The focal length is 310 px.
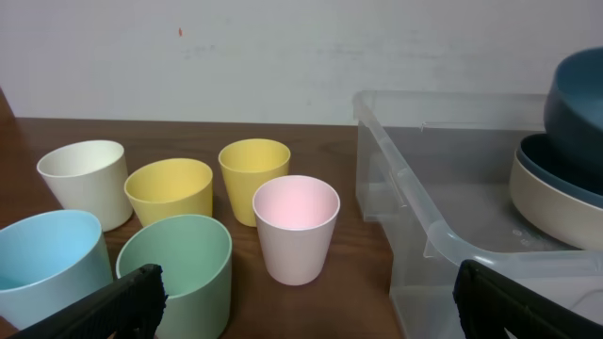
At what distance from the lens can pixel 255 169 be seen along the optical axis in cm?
36.8

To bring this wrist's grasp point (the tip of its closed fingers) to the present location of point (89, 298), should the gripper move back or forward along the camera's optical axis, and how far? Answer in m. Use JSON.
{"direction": "back", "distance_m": 0.026}

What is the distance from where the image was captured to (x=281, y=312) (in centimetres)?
26.4

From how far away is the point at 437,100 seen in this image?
36.6 centimetres

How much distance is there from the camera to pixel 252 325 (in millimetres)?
253

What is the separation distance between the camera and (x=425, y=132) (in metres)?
0.39

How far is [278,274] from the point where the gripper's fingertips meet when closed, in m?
0.20

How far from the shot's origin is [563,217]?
307 millimetres

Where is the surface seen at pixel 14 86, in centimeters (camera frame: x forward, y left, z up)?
(56.3, 53.6, 15.6)

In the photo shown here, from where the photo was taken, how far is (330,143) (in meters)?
0.54

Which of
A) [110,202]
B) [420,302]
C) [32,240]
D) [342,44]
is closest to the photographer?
[420,302]

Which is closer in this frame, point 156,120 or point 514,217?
point 514,217

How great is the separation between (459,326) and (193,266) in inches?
9.12

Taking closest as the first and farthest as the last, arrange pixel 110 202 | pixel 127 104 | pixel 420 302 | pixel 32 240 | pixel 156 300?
1. pixel 156 300
2. pixel 420 302
3. pixel 32 240
4. pixel 110 202
5. pixel 127 104

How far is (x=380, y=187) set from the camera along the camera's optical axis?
325 millimetres

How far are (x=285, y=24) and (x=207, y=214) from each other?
1.168 ft

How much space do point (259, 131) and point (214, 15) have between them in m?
0.21

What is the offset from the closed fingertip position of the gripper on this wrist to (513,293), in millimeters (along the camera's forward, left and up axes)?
(-29, -47, 7)

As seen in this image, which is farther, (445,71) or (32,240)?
(445,71)

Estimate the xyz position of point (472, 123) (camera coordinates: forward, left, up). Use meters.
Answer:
(0.383, -0.213, 0.059)

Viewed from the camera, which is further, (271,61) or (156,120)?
(156,120)

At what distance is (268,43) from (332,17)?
0.12 metres

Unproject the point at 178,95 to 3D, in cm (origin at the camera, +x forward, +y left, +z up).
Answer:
(57.1, 23.4, 14.0)

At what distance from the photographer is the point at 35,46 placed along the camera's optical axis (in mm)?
526

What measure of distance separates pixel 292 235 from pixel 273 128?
0.38 meters

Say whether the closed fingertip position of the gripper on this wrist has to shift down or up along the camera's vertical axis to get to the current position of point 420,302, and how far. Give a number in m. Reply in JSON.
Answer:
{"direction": "down", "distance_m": 0.059}

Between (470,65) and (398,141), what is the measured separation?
0.28m
